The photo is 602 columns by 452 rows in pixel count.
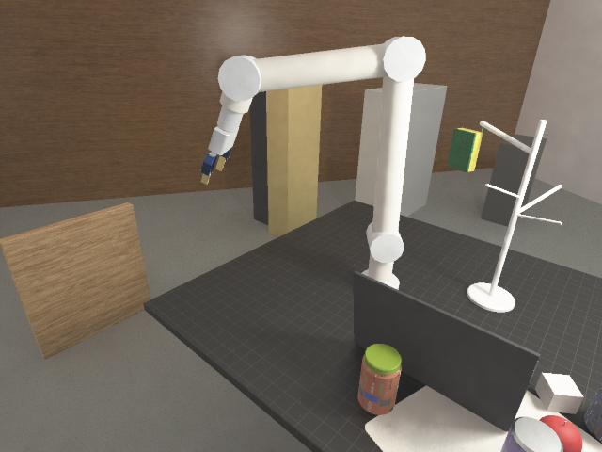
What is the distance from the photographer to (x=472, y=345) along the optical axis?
0.683 metres

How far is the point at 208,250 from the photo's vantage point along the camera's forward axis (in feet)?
8.573

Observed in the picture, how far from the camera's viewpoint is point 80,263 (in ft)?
5.552

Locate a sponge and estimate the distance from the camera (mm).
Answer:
(465,149), 1059 mm

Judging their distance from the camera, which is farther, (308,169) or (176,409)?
(308,169)

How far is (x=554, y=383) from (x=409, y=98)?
68.7 cm

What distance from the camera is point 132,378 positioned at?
5.336ft

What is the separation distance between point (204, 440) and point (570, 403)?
1173mm

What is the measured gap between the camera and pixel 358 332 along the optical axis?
90.4 cm

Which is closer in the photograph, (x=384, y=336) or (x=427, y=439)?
(x=427, y=439)

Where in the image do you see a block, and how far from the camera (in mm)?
[559,393], 754 mm

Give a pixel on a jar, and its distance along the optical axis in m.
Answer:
(379, 379), 0.710 m

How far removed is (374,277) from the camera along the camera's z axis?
1.101 metres

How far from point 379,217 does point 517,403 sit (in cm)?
51.6

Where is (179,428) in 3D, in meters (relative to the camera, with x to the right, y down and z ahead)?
(-0.459, 0.764, 1.419)

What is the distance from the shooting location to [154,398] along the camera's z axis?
5.038ft

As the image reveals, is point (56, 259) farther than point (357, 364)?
Yes

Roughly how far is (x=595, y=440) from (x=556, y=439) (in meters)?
0.206

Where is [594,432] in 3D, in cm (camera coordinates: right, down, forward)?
(56.4, 39.6, 72.2)

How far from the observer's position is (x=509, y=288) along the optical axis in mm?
1166

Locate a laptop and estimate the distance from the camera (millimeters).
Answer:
(445, 350), 736 millimeters
